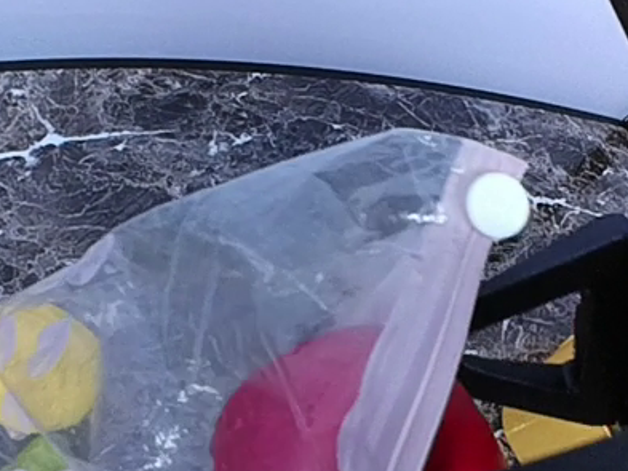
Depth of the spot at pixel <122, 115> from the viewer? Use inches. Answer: 17.5
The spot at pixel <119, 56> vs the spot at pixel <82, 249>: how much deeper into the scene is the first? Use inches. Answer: 4.9
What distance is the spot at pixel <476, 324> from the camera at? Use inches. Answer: 6.0
